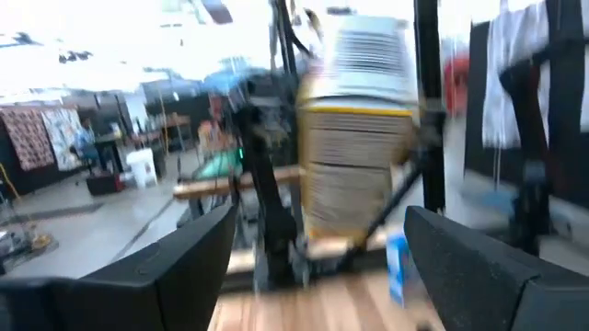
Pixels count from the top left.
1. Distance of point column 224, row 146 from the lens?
7.3 feet.
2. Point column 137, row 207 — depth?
13.5 feet.
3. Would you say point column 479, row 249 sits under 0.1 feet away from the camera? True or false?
False.
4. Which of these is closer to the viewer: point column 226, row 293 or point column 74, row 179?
Point column 226, row 293.
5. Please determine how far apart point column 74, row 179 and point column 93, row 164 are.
2.6 feet.
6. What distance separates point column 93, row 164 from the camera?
16.8 feet.
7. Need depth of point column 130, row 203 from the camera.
14.3 feet.
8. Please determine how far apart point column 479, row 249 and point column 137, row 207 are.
15.3 feet.
